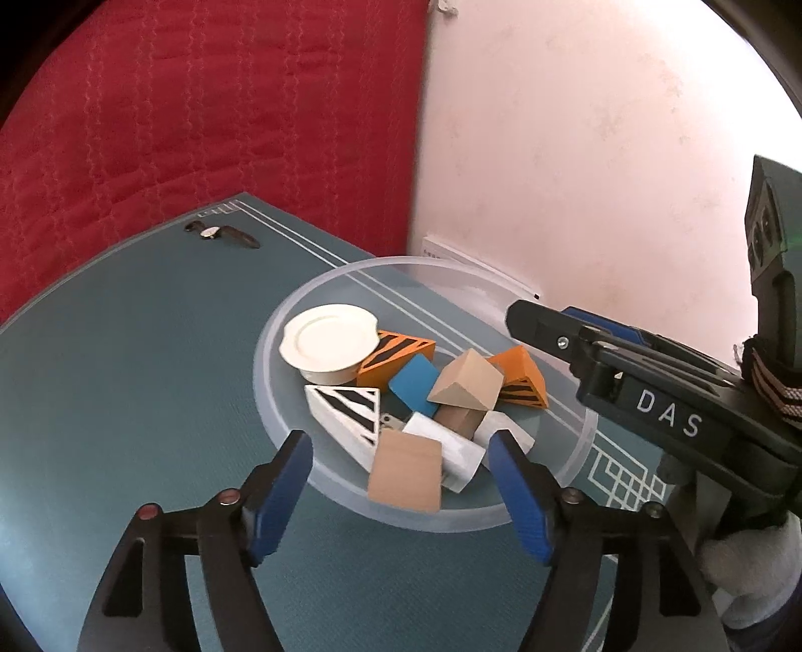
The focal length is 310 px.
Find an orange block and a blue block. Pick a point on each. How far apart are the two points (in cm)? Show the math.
Orange block: at (525, 385), depth ≈ 19.3 cm
Blue block: at (413, 383), depth ≈ 17.8 cm
Gap in the image plane ≈ 7.5 cm
Depth gap = 19.3 - 17.8 = 1.5 cm
Total distance = sqrt(gap in the image plane^2 + depth gap^2) = sqrt(7.5^2 + 1.5^2) = 7.6 cm
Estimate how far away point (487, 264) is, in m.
0.814
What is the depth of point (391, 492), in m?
0.118
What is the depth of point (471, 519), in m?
0.117
